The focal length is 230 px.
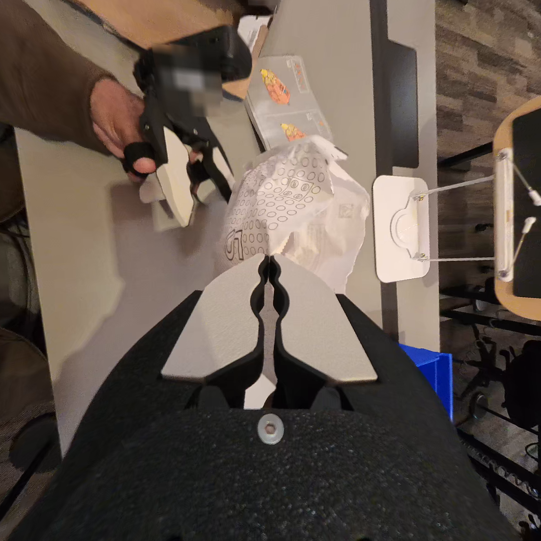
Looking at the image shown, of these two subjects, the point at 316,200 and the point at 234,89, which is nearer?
the point at 316,200

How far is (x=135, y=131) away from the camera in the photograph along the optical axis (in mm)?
230

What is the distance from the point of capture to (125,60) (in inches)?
12.09

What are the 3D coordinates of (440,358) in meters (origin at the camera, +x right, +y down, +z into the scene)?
(0.330, 0.171, 0.440)

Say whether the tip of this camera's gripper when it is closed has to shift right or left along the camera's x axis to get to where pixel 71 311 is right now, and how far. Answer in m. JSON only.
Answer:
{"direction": "left", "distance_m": 0.260}

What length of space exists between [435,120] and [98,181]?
701 mm

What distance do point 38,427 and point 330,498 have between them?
1450 millimetres

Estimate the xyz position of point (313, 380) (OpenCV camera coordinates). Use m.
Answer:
(0.013, 0.032, 0.067)

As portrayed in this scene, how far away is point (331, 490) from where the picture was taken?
0.042 m

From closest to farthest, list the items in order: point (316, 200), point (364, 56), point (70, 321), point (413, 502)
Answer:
point (413, 502) < point (316, 200) < point (70, 321) < point (364, 56)

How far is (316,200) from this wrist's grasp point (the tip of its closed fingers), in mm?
48

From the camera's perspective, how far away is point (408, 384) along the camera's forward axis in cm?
6.4

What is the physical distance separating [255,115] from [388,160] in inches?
11.98

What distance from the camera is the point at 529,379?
1471mm

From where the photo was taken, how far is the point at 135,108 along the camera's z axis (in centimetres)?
23.0

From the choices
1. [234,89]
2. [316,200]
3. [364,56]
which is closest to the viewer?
[316,200]

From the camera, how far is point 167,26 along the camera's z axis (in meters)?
0.322

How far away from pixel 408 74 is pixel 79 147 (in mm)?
645

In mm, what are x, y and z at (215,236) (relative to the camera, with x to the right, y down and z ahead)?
(-88, -54, 361)

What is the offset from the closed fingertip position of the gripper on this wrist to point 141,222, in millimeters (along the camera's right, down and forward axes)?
(-183, -60, 178)

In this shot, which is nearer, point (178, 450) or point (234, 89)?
point (178, 450)

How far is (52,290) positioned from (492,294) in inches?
97.04

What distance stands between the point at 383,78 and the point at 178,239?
1.746 feet

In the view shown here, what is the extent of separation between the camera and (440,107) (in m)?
1.771

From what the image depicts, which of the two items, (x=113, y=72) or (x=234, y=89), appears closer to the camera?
(x=113, y=72)

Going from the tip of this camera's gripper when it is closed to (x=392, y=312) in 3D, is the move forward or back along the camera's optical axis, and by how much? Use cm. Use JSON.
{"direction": "forward", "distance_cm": 36.6}

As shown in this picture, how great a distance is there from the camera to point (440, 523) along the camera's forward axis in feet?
0.127
